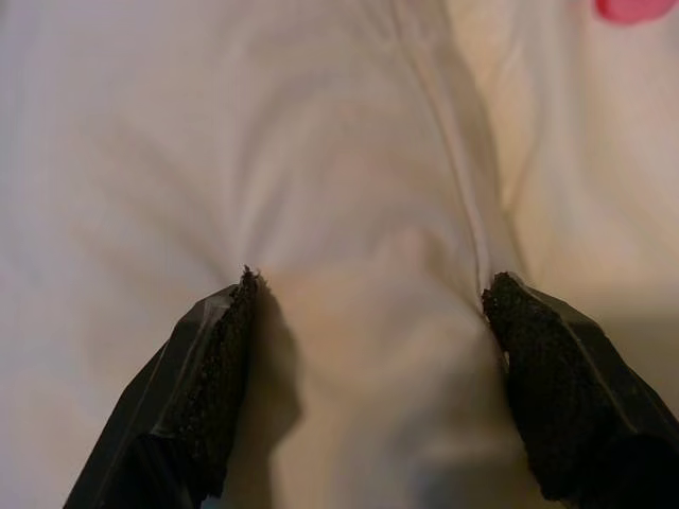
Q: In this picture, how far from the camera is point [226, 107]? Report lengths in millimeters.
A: The camera is 122 mm from point [226, 107].
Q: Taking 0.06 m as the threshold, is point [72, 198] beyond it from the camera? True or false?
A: true
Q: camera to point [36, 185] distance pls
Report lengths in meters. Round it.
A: That's 0.12 m.
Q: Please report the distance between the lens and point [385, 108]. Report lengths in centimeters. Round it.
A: Close to 13 cm.
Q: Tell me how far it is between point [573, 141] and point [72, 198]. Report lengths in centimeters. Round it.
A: About 16 cm, straight-line.
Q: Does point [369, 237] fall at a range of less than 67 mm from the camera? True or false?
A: false
